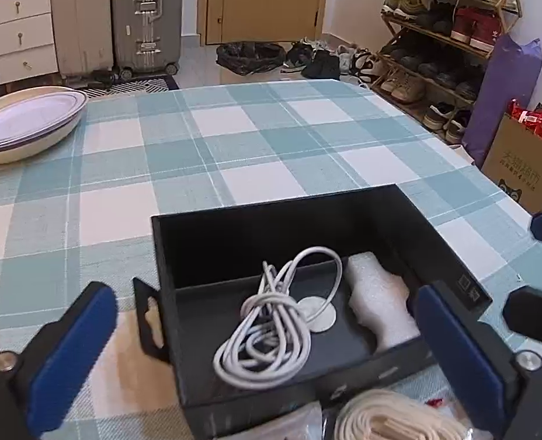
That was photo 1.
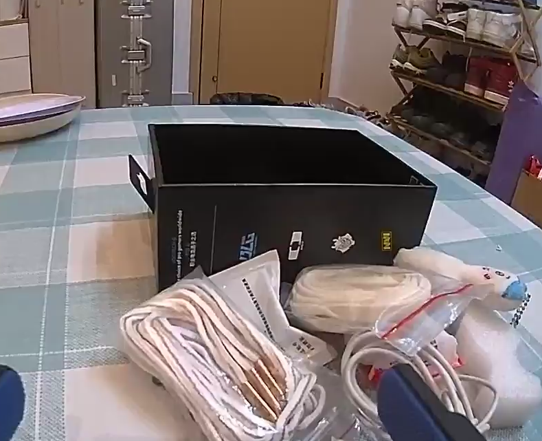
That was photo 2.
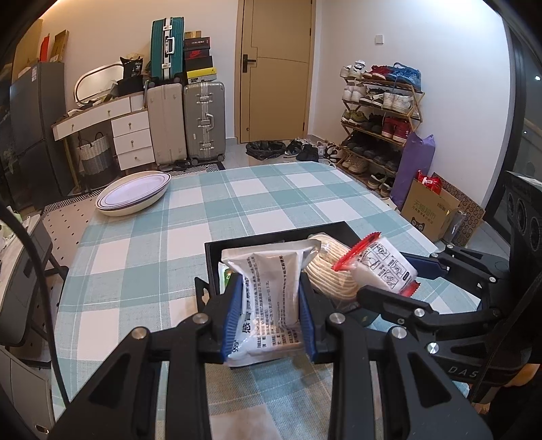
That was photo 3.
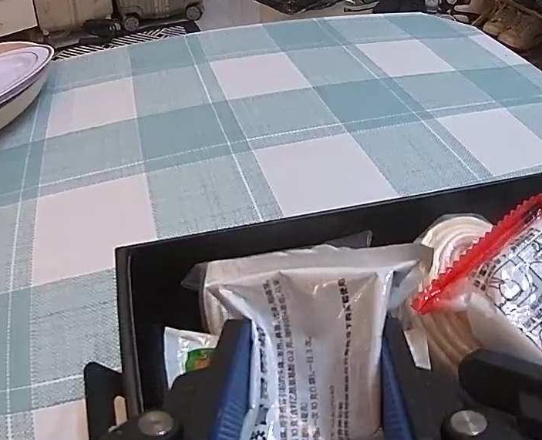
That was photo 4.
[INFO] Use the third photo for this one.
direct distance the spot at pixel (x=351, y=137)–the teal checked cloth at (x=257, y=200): 162.8cm
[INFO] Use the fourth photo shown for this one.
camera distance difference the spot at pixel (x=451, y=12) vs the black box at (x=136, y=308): 156.0cm
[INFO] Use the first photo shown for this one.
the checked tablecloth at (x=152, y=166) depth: 37.0cm
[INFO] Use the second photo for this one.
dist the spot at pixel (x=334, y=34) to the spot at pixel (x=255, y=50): 54.8cm
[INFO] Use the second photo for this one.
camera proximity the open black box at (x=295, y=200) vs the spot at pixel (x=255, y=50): the open black box at (x=295, y=200)
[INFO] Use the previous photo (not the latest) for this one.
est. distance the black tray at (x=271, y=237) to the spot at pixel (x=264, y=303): 12.7cm
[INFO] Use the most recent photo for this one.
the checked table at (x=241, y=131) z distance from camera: 33.7cm
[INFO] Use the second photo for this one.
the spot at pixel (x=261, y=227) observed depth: 23.4cm
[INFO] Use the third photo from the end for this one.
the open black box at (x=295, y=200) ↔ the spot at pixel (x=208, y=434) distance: 13.1cm
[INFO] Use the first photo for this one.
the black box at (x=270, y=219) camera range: 23.4cm
